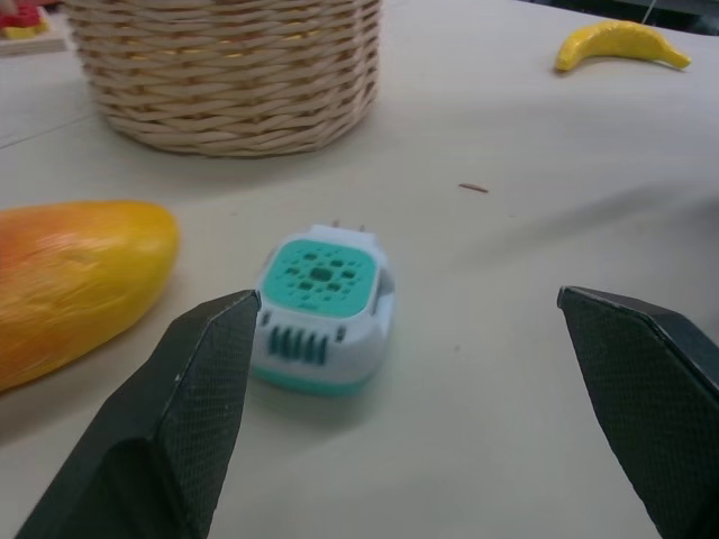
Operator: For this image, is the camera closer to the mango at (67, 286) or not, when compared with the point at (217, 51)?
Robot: yep
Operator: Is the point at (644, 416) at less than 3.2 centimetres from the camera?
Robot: nope
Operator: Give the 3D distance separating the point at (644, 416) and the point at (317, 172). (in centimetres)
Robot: 20.7 centimetres
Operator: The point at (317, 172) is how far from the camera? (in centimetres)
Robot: 25.0 centimetres
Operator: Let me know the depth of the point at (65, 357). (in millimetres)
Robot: 139 millimetres
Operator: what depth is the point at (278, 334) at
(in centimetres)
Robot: 13.7 centimetres
